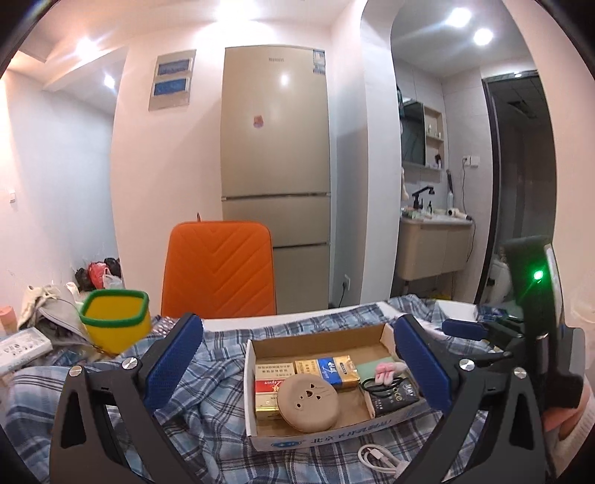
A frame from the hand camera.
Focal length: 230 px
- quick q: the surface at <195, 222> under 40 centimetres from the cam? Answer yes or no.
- No.
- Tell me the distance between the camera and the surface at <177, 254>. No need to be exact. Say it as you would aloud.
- Sixty-four centimetres.
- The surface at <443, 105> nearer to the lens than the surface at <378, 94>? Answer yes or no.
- No.
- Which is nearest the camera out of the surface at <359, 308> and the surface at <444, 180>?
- The surface at <359, 308>.
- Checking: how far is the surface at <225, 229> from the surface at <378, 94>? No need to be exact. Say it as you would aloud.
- One hundred nineteen centimetres.
